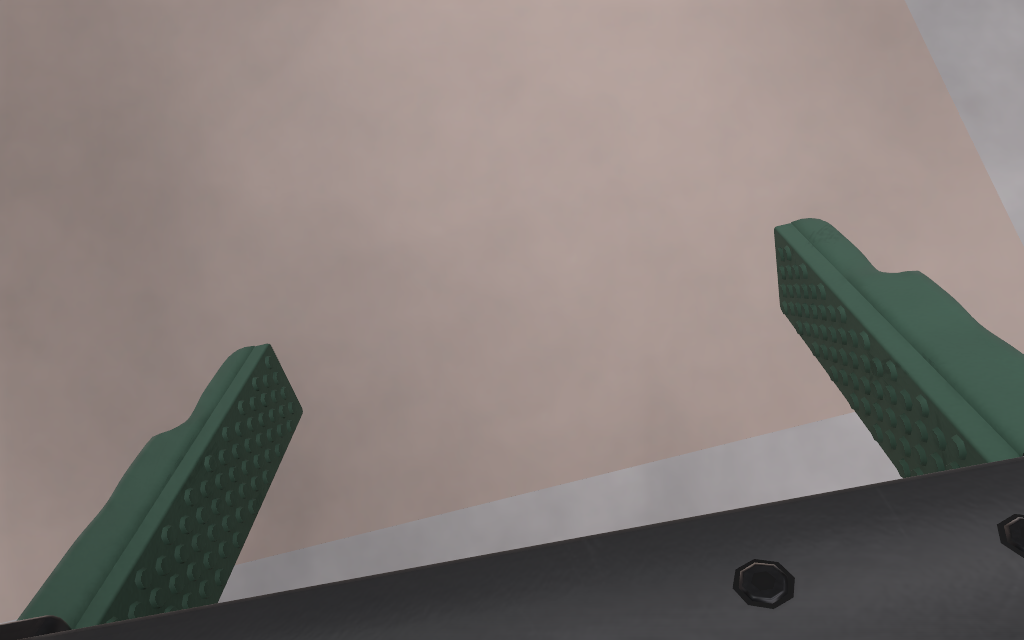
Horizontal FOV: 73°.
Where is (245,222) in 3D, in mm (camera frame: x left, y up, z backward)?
(97, 36, -252)

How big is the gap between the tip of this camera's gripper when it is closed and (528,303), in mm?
85

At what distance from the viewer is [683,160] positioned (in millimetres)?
249

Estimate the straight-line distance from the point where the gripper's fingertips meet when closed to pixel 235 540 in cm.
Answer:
7.1

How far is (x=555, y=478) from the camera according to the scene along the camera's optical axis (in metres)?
0.221

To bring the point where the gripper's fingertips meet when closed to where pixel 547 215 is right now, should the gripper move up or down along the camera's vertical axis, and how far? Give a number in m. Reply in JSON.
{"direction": "up", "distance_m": 0.038}

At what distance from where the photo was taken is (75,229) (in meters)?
0.255

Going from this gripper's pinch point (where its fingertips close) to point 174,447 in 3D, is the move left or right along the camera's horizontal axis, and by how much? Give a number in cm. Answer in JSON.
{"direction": "left", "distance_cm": 6.2}

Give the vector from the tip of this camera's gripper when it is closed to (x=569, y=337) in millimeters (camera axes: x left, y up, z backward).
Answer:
(-17, -5, -81)

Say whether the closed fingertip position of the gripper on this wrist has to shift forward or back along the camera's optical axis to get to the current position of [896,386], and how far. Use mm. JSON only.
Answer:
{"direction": "back", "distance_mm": 55}

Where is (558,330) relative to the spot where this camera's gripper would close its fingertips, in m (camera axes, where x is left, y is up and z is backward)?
(-0.014, -0.002, -0.081)

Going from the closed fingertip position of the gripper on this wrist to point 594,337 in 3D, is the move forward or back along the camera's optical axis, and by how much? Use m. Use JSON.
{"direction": "forward", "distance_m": 0.080}

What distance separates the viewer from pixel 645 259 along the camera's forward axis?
239 mm

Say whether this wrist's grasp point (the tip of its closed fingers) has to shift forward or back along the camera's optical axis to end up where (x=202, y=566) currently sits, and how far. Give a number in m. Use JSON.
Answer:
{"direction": "back", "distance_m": 0.038}

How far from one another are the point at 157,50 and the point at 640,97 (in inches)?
7.53

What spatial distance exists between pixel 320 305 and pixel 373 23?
0.117 meters

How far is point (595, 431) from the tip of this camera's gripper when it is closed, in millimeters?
84

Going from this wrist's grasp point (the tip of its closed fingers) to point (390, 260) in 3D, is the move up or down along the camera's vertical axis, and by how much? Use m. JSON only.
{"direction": "up", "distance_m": 0.022}

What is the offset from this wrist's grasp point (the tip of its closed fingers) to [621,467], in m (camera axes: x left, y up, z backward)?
(-0.033, -0.046, -0.068)

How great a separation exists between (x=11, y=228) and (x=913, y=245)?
12.75 inches
